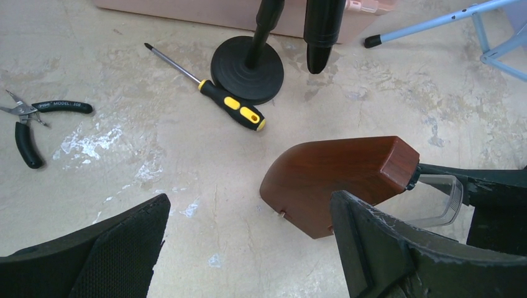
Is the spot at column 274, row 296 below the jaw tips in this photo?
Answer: Yes.
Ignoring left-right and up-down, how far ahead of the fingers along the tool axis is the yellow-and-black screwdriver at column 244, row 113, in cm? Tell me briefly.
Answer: 19.6 cm in the pointing direction.
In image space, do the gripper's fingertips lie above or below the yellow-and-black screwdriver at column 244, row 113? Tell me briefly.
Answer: In the frame, the gripper's fingertips are below the yellow-and-black screwdriver at column 244, row 113.
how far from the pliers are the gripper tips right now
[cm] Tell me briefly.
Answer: Something like 32.6 cm.
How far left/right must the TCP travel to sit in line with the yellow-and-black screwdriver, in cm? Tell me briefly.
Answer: 2.3 cm left.
